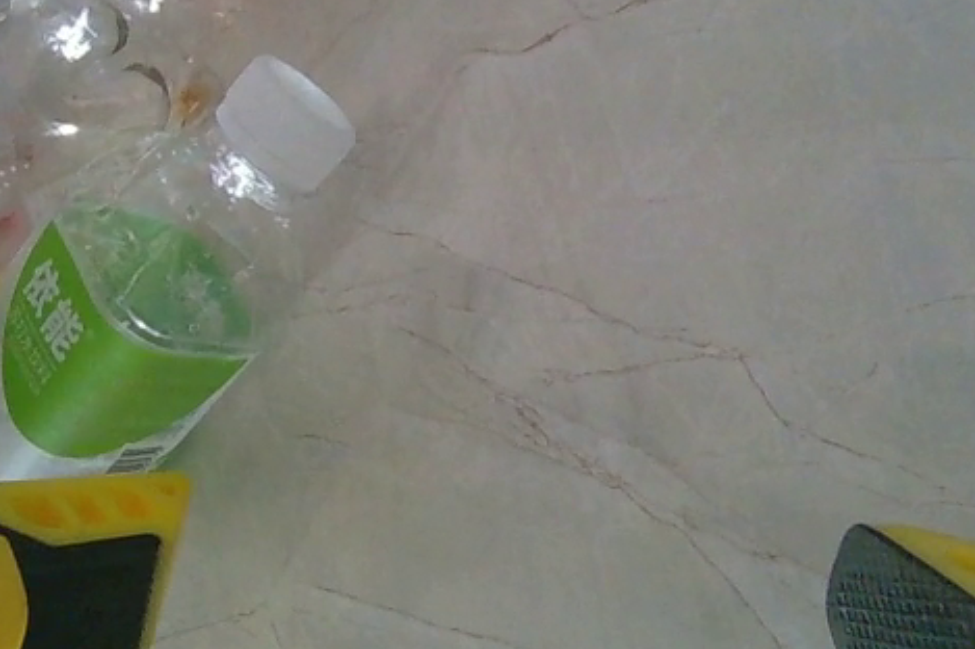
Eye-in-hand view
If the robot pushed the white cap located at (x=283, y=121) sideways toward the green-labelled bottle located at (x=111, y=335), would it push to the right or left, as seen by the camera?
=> left
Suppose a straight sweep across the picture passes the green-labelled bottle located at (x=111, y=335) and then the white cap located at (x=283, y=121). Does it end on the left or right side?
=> right
